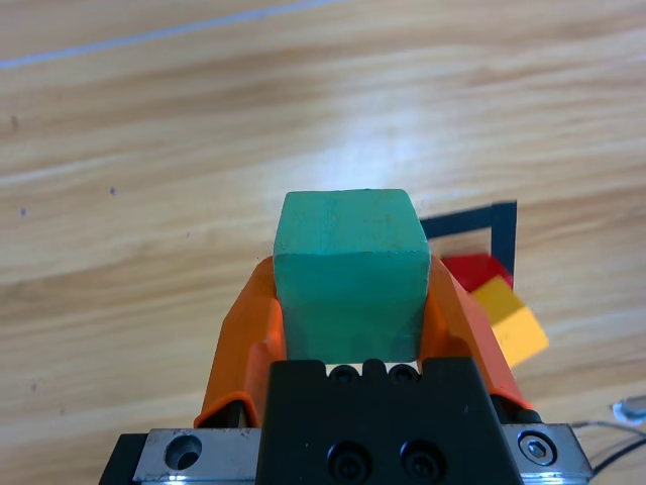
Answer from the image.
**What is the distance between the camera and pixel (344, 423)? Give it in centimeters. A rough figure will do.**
Roughly 7 cm.

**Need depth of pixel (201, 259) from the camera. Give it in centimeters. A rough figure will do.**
The camera is 31 cm from pixel (201, 259).

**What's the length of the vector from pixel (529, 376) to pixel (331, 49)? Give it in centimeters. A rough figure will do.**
It's about 34 cm.

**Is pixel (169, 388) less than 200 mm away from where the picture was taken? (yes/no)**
No.

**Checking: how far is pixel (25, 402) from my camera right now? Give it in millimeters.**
354 mm or so.

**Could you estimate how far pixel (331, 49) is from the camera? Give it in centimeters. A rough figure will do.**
25 cm, roughly.

